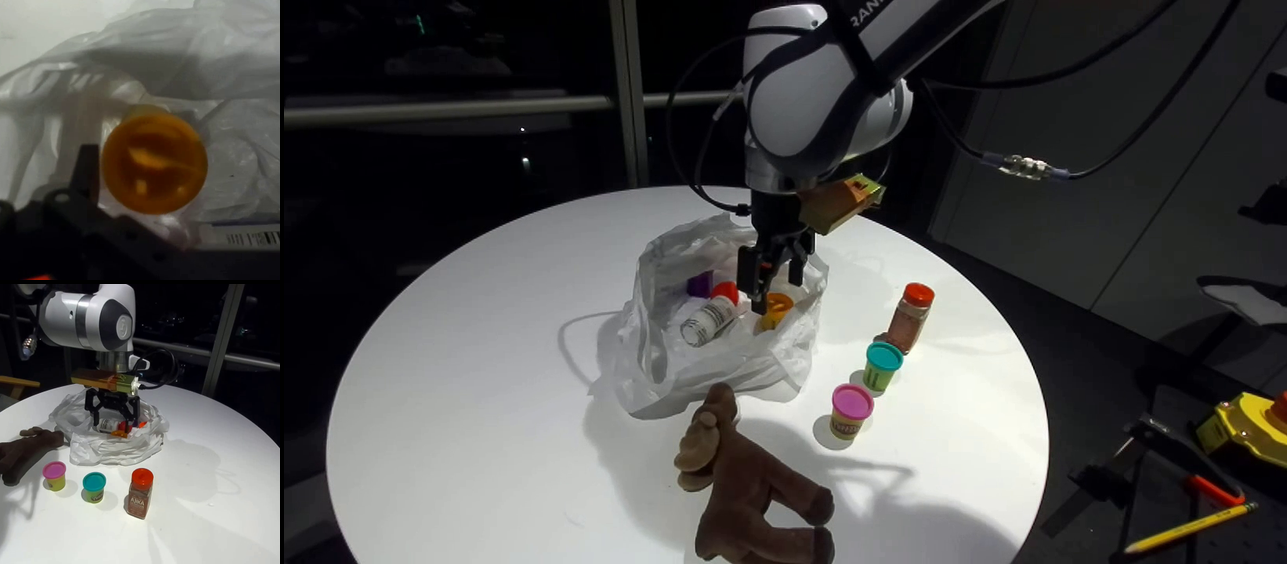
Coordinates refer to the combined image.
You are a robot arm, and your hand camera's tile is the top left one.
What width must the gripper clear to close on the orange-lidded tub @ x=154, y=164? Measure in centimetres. Around 5.1cm across.
